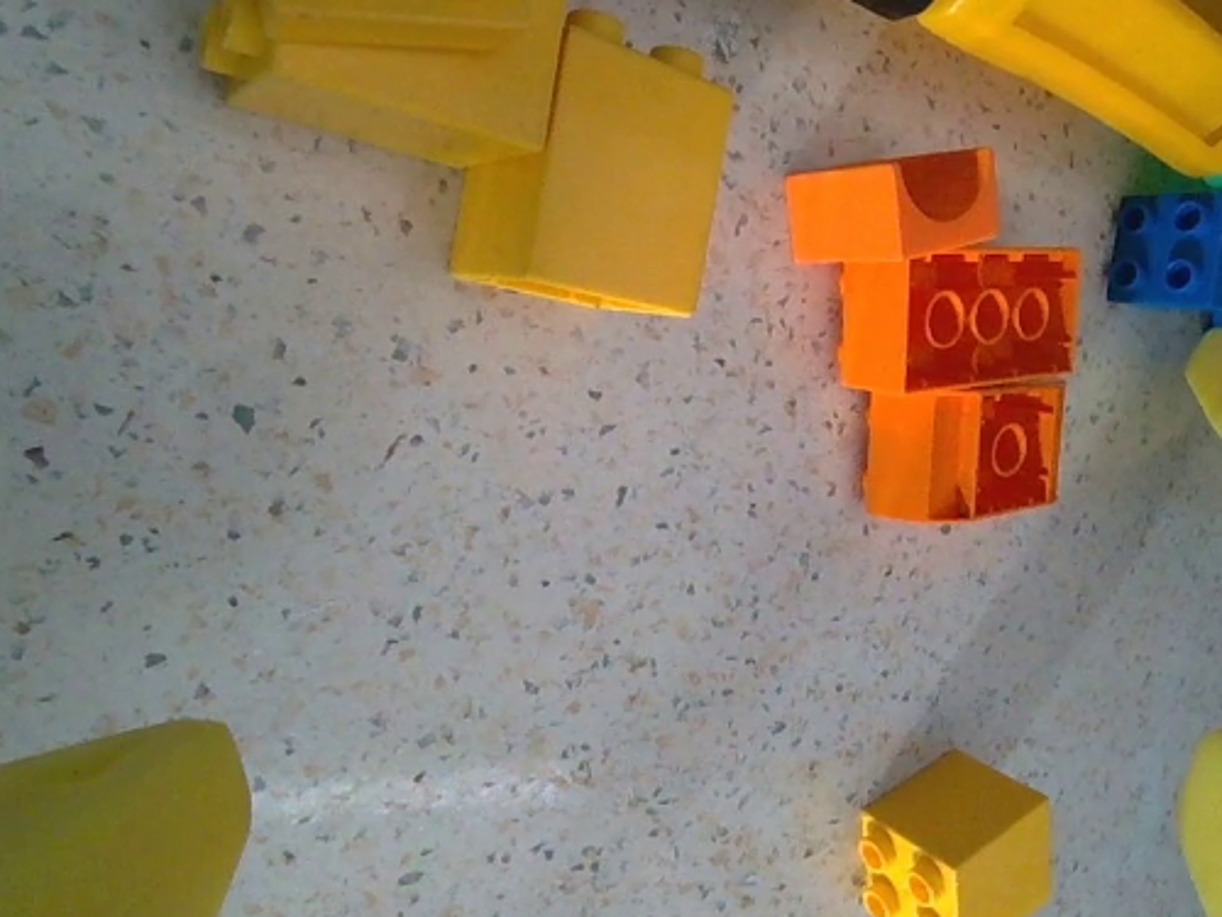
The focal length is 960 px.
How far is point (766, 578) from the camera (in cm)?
22.0
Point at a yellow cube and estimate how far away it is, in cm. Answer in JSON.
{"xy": [954, 842], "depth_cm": 23.7}
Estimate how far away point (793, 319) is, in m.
0.214
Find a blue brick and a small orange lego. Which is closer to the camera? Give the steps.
Blue brick: at (1181, 243), depth ~ 26.4 cm
Small orange lego: at (905, 206), depth ~ 18.5 cm
Compare the depths: 18.5 < 26.4
Answer: small orange lego
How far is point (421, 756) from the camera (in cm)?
17.6
